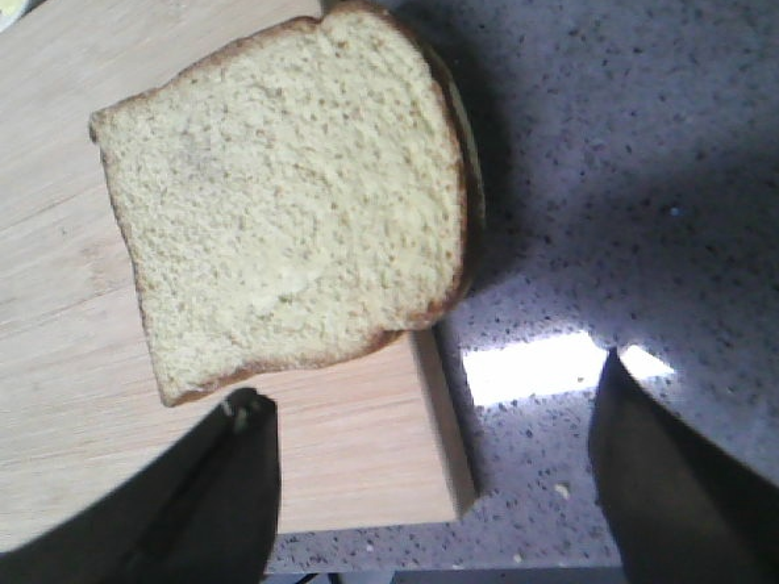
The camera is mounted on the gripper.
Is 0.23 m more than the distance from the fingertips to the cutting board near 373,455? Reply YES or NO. YES
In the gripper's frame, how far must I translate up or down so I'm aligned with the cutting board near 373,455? down: 0.075 m
